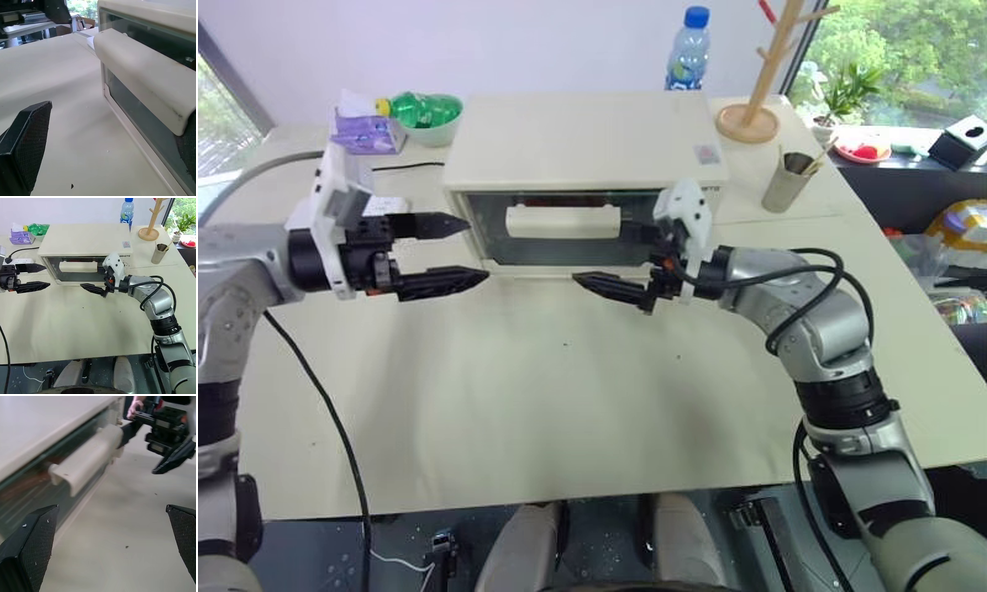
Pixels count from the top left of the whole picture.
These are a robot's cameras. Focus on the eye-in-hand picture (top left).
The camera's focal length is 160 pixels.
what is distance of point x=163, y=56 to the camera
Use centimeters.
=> roughly 11.0 cm
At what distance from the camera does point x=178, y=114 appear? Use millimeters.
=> roughly 80 mm
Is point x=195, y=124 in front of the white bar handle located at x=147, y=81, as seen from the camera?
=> yep
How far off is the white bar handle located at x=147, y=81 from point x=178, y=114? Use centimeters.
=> roughly 2.8 cm
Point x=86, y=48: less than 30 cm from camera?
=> nope
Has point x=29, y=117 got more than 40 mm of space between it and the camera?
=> yep
